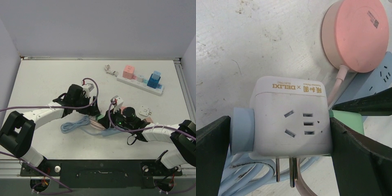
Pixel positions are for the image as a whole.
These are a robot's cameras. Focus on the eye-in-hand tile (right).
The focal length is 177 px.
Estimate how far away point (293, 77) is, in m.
0.225
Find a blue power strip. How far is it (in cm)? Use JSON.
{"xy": [375, 79], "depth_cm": 25.5}
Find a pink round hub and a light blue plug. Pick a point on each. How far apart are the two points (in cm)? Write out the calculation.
Pink round hub: pixel (355, 34), depth ≈ 21.7 cm
Light blue plug: pixel (241, 130), depth ≈ 11.8 cm
Difference across the image ≈ 15.4 cm
Depth difference = 21.7 - 11.8 = 9.9 cm
Total distance = √(difference across the image² + depth difference²) = √(15.4² + 9.9²) = 18.3 cm
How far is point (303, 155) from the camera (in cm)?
12.0
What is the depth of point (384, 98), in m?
0.151
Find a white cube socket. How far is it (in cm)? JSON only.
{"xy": [289, 122], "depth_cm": 12.1}
